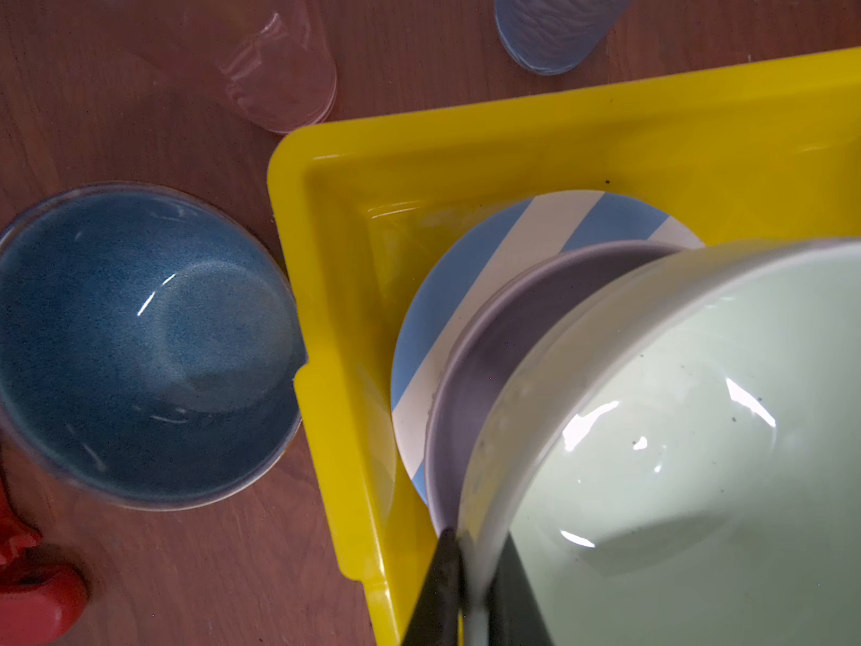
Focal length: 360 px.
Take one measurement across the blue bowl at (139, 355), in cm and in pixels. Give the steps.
Real size ≈ 14.1 cm
Edges: (130, 506), (144, 184)
Apparent size = √((144 - 130)² + (506 - 184)²) = 322 px
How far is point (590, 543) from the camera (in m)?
0.13
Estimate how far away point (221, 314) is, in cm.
22.2
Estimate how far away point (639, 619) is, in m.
0.13
